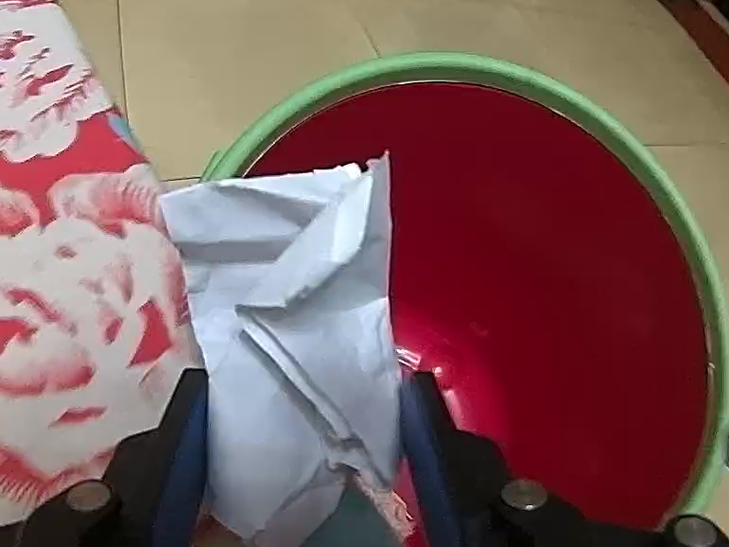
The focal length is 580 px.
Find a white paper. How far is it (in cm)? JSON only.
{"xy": [286, 257], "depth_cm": 11.7}
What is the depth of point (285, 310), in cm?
11.4
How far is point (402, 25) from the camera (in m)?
1.21
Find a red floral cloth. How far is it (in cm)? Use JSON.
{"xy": [7, 313], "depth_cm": 13.6}
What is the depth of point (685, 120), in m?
1.33
